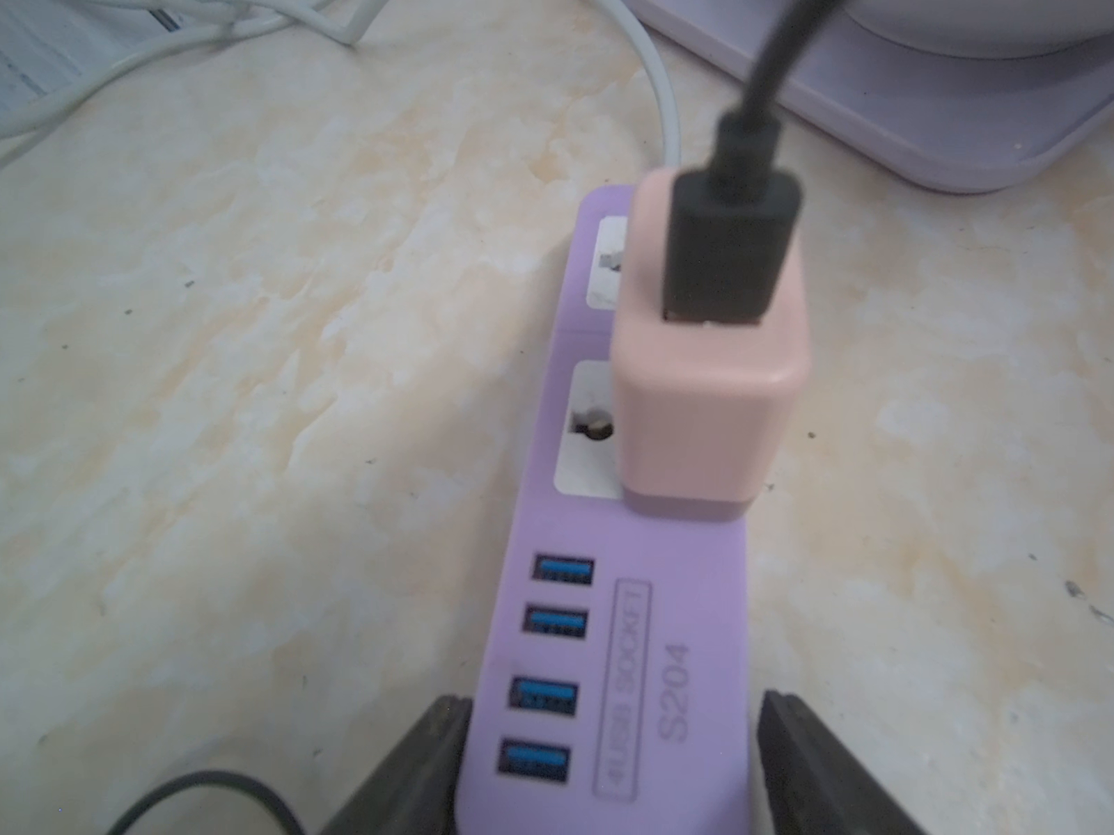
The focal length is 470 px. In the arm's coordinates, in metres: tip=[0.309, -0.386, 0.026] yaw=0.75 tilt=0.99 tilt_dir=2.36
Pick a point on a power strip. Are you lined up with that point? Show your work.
Power strip: at (608, 737)
Where the gripper would land, going straight down: (593, 690)
Gap right in the image: about 0.003 m
Gap up in the image: about -0.007 m
Image right, in the arm's axes = (cos(yaw), sin(yaw)) = (cos(0.75), sin(0.75)) = (0.732, 0.682)
Image up, in the arm's axes = (-sin(yaw), cos(yaw)) = (-0.682, 0.732)
Move = gap right * image right + gap up * image up = 0.003 * (0.732, 0.682) + (-0.007) * (-0.682, 0.732) = (0.007, -0.003) m
Goal = tip + move = (0.309, -0.386) + (0.007, -0.003) = (0.316, -0.389) m
Length of the move = sqrt(0.007^2 + (-0.003)^2) = 0.008 m
Lined up (within 0.02 m)? 0.008 < 0.02, so yes
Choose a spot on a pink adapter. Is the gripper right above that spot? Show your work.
Pink adapter: at (705, 380)
Where the gripper would land, going straight down: (593, 690)
Gap right in the image: about 0.018 m
Gap up in the image: about 0.032 m
Image right, in the arm's axes = (cos(yaw), sin(yaw)) = (cos(0.75), sin(0.75)) = (0.732, 0.682)
Image up, in the arm's axes = (-sin(yaw), cos(yaw)) = (-0.682, 0.732)
Move = gap right * image right + gap up * image up = 0.018 * (0.732, 0.682) + 0.032 * (-0.682, 0.732) = (-0.009, 0.036) m
Goal = tip + move = (0.309, -0.386) + (-0.009, 0.036) = (0.300, -0.350) m
Length of the move = sqrt((-0.009)^2 + 0.036^2) = 0.037 m
Lined up (within 0.02 m)? 0.037 >= 0.02, so no
